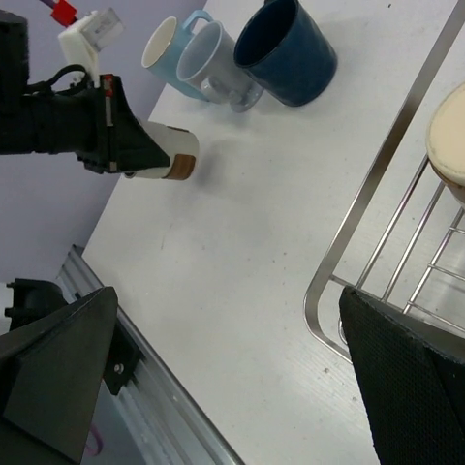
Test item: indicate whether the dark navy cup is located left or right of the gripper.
right
